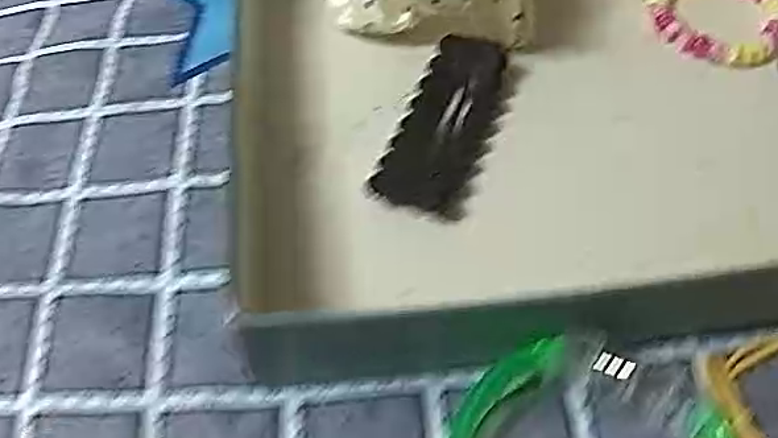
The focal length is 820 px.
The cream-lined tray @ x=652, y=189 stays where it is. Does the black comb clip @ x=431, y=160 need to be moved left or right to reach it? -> right
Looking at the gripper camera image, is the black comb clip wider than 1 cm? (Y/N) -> Y
